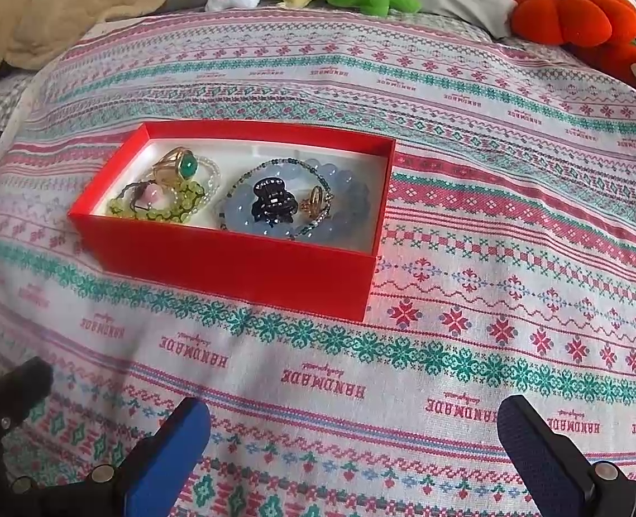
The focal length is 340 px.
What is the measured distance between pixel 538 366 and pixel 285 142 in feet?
0.646

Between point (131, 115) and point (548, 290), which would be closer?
point (548, 290)

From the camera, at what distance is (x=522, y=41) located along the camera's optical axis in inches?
20.59

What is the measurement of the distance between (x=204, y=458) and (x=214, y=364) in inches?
1.87

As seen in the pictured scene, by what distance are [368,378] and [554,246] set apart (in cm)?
15.8

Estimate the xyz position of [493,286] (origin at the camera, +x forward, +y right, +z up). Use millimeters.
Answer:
(183, 103, -14)

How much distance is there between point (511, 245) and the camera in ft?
0.640

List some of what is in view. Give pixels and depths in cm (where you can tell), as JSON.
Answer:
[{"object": "green bead bracelet", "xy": [158, 207]}, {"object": "red box", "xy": [237, 258], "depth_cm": 15.4}, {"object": "blue bead bracelet", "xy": [348, 188]}, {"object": "green stone", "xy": [185, 167], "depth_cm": 18.7}, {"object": "patterned bedspread", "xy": [521, 333], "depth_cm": 16.2}]

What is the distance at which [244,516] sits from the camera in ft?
0.382

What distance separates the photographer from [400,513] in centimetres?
11.4

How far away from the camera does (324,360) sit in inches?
6.35

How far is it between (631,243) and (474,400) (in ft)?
0.711

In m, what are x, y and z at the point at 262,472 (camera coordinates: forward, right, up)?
(0.130, -0.027, -0.093)

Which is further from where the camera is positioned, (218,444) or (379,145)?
(379,145)

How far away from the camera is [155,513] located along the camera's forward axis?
60mm

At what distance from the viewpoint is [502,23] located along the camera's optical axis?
0.537m

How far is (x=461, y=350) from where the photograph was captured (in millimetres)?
161

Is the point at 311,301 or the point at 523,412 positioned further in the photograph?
the point at 311,301
